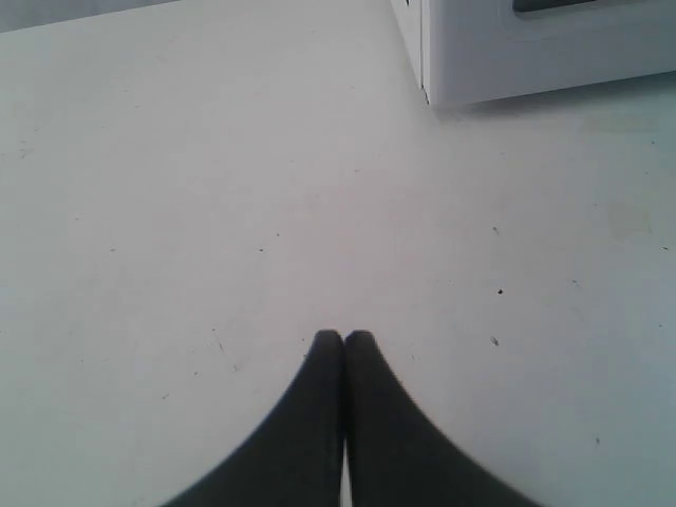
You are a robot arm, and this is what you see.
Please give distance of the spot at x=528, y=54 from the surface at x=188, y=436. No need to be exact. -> about 35 centimetres
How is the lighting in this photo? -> The lighting is soft and fairly even, with no harsh glare on the pale surface.
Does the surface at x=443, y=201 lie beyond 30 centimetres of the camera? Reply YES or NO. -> YES
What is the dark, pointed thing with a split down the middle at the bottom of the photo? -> It looks like the closed fingers of the gripper that the camera is mounted on.
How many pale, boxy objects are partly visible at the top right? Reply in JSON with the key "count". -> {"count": 1}
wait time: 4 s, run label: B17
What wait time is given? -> The wait time given is 4 seconds.
